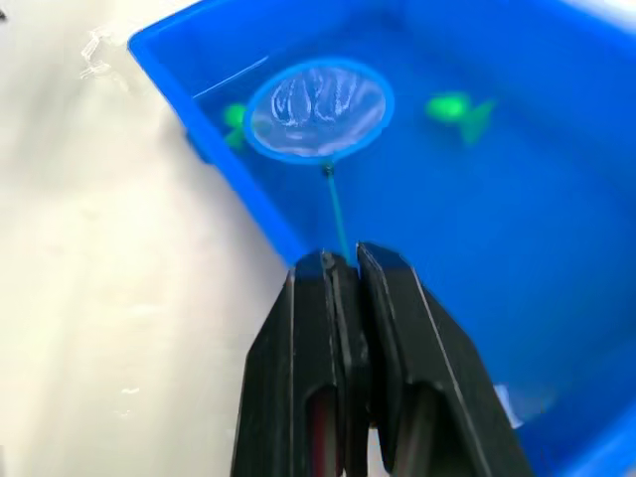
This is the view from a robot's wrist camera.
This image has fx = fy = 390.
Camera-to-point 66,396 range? roughly 20.4 centimetres
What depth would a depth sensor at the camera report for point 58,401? roughly 20.3 centimetres
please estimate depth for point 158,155 roughly 29.3 centimetres
